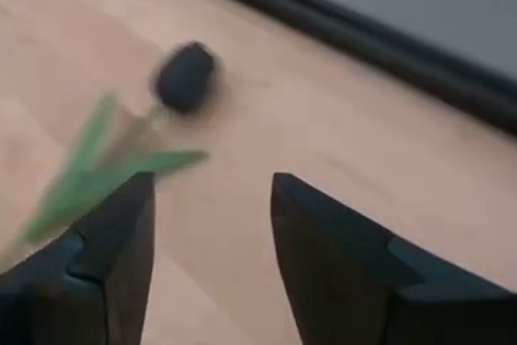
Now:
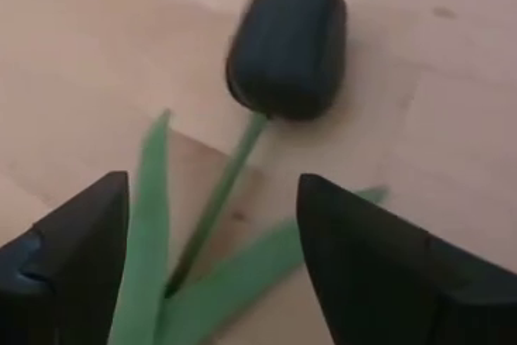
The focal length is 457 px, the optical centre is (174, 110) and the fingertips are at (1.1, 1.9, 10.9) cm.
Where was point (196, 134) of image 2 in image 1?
[127, 104]
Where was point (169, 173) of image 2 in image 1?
[108, 119]
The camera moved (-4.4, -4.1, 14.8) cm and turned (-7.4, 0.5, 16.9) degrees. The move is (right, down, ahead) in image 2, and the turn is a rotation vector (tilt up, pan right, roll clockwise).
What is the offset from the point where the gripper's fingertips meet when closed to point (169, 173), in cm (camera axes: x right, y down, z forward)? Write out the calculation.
Match in image 1: (108, 119)
Lens distortion: small
Without the rotation = (108, 119) rotated by (7.4, -0.5, -16.9) degrees = (101, 80)
Disparity in y = 80 - 173 = -93 px
Pixels from centre = 80 - 110 = -30 px
Depth = (focal length · move down - pixels from centre · move ahead) / disparity = (457 · (-4.1) - (-30) · 14.8) / (-93) = (-1873.7 - (-444)) / (-93) = -1429.7 / (-93) = 15.4 cm
Right of the camera = (x - centre x) · depth / focal length = (169 - 174) · 15.4 / 457 = -0.2 cm
Down from the camera = (y - centre y) · depth / focal length = (173 - 110) · 15.4 / 457 = 2.1 cm
From the fingertips = (right, down, depth) - fingertips = (-0.2, 2.1, 15.4) - (1.1, 1.9, 10.9) = (-1.3, 0.2, 4.5) cm
Between the fingers? no
